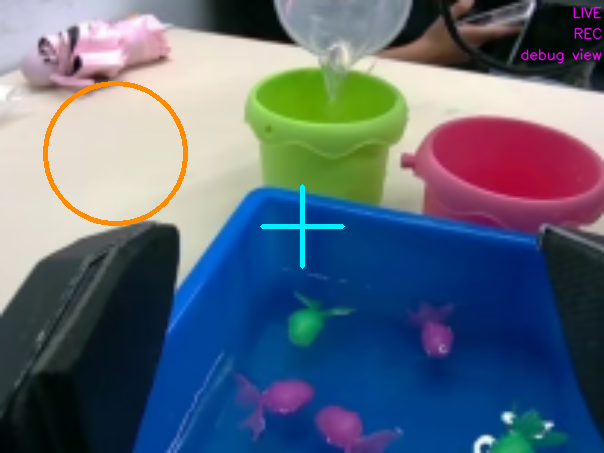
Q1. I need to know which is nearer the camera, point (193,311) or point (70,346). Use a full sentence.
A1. Between point (193,311) and point (70,346), the one more in the foreground is point (70,346).

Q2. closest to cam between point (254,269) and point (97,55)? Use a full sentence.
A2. Weighing point (254,269) against point (97,55) for camera distance, the nearer is point (254,269).

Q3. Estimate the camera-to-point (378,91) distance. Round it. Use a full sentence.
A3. The depth of point (378,91) is 38 cm.

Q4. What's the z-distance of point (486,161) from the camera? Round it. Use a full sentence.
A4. Point (486,161) has a depth from the camera of 36 cm.

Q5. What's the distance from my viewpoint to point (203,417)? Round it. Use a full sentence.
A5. Seen from the camera, point (203,417) lies at a depth of 24 cm.

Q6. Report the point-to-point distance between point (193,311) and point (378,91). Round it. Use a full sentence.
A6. The segment joining point (193,311) and point (378,91) has a length of 22 cm.

